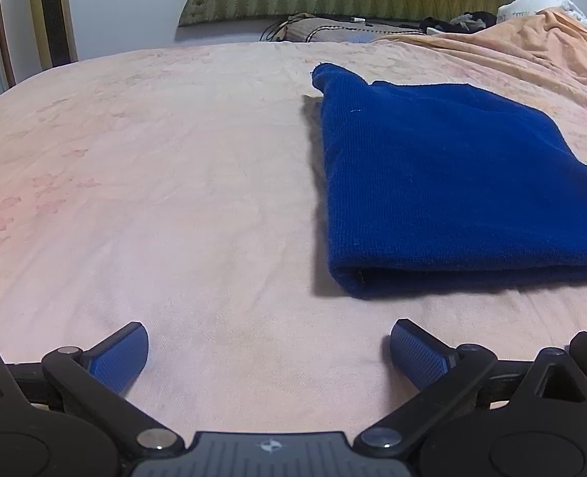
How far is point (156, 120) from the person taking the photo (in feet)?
1.147

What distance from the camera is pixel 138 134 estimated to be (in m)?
0.325

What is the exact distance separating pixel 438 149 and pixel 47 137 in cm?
36.9

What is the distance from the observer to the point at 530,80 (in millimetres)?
505

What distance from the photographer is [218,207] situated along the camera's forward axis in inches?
9.30

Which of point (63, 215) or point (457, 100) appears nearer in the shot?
point (63, 215)

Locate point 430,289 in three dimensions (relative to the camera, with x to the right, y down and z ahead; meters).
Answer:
(0.069, 0.025, 0.183)

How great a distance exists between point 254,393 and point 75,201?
0.636 ft

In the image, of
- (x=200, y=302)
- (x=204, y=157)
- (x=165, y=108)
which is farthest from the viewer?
(x=165, y=108)

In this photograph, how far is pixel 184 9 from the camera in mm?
1189

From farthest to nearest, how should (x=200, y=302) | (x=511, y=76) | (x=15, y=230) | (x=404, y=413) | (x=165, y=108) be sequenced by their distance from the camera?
(x=511, y=76) > (x=165, y=108) > (x=15, y=230) > (x=200, y=302) > (x=404, y=413)

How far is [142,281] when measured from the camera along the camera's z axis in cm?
18.5

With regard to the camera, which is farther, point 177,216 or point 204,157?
point 204,157

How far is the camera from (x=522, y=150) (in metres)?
0.238

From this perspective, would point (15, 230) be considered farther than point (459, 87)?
No

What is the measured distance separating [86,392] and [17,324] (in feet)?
0.409

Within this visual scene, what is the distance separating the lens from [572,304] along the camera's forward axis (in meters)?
0.169

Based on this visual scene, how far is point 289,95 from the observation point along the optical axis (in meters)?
0.392

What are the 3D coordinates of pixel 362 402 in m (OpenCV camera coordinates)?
(0.027, 0.063, 0.137)

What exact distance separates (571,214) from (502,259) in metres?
0.077

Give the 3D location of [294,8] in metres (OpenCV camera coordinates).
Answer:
(0.015, -0.884, 1.286)

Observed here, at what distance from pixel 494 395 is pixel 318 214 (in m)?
0.159

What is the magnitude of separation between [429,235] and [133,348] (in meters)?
0.139
